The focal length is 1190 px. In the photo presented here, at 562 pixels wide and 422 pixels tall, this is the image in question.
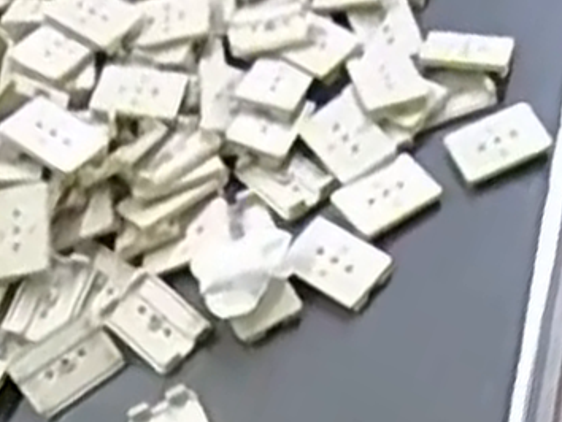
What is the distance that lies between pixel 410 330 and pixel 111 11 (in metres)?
0.20

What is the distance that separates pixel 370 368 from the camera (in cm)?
43.6

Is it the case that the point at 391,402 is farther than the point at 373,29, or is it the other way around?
the point at 373,29

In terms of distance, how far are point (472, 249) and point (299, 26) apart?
13.3cm

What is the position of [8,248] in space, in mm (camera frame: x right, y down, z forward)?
(-107, 15, 475)

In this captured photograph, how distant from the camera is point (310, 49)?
1.706ft

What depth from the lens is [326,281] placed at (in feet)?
1.49

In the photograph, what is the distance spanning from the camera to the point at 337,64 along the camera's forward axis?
0.52m

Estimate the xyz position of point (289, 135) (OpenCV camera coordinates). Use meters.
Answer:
(0.004, -0.031, 0.496)

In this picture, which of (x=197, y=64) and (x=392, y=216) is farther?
(x=197, y=64)

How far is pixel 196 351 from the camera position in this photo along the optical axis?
45.0 centimetres

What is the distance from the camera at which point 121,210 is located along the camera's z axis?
19.07 inches

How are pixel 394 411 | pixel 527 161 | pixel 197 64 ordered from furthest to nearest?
pixel 197 64, pixel 527 161, pixel 394 411

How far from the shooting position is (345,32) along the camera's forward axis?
522 mm

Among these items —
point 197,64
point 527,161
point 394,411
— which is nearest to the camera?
point 394,411

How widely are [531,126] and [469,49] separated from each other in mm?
49

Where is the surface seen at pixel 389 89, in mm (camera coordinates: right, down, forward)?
(45, -50, 493)

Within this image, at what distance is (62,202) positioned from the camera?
486 mm

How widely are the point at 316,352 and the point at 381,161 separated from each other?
87 millimetres

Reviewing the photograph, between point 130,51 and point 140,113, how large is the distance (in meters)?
0.03

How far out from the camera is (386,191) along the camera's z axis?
47.1cm

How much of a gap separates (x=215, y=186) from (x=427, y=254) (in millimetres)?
90

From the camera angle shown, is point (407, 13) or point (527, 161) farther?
point (407, 13)
